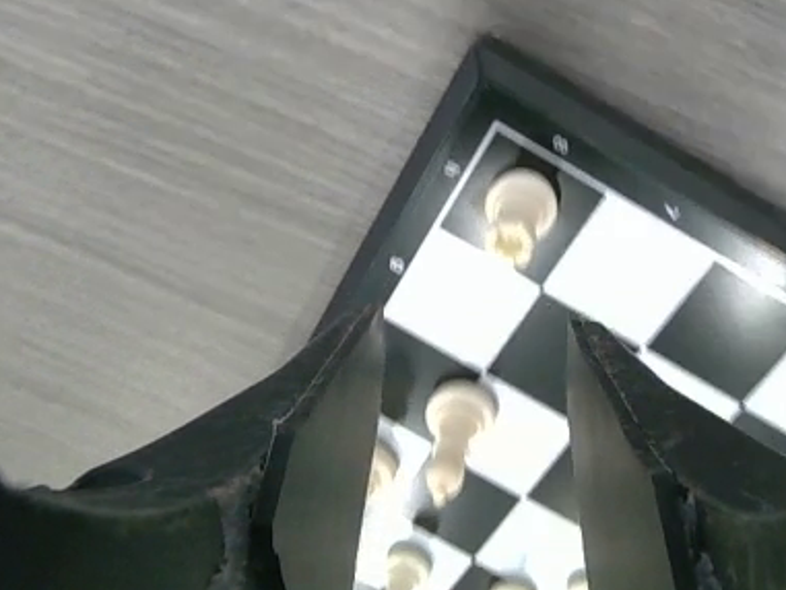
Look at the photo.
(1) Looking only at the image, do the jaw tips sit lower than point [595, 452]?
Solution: no
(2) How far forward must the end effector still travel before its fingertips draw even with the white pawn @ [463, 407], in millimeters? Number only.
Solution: 26
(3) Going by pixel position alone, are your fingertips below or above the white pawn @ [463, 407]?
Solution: above
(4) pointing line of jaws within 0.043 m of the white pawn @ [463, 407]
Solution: no
